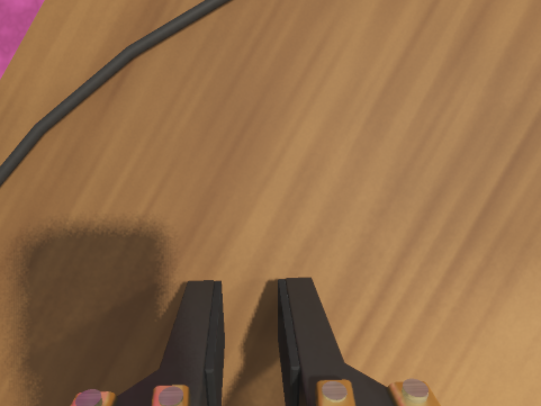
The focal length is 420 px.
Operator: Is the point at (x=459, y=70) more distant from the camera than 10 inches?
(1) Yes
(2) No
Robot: (2) No
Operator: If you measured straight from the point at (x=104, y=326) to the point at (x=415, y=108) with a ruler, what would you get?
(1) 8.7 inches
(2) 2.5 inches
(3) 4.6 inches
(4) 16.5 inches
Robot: (3) 4.6 inches
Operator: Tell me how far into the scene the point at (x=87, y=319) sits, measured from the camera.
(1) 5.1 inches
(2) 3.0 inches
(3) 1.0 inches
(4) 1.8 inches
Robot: (1) 5.1 inches
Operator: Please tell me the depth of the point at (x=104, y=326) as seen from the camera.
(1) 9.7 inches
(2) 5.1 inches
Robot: (2) 5.1 inches
